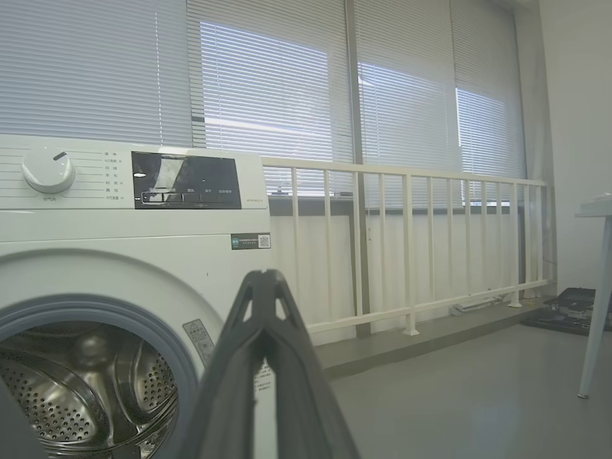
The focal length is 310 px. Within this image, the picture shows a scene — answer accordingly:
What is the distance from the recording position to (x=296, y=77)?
1.48m

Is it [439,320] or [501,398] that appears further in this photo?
[439,320]

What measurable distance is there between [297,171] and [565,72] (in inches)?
86.53

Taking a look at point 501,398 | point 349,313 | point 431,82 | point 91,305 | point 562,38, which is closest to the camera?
point 91,305

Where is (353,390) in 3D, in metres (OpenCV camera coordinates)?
(0.194, 0.660, 1.327)

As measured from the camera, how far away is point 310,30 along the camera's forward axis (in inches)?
59.33

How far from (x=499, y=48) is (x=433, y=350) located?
2118 mm

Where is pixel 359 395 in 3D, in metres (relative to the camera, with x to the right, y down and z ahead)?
(0.211, 0.661, 1.290)

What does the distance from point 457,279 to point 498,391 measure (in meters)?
0.68

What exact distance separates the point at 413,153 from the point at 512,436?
136.1cm

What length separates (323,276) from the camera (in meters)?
1.52

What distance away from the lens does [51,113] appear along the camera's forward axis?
3.235ft

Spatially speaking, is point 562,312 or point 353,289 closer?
point 353,289

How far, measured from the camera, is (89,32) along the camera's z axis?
3.413 ft

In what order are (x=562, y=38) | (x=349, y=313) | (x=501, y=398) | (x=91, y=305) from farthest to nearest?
1. (x=562, y=38)
2. (x=349, y=313)
3. (x=501, y=398)
4. (x=91, y=305)

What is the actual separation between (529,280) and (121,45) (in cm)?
264.7

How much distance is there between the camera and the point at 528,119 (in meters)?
2.44

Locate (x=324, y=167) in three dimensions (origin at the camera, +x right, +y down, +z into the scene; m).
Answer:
(0.082, -0.274, 1.417)

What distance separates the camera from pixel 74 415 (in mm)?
583

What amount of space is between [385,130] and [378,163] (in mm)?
189

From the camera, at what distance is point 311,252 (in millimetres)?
1486

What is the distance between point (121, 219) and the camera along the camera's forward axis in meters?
0.37

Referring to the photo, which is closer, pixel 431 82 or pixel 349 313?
pixel 349 313
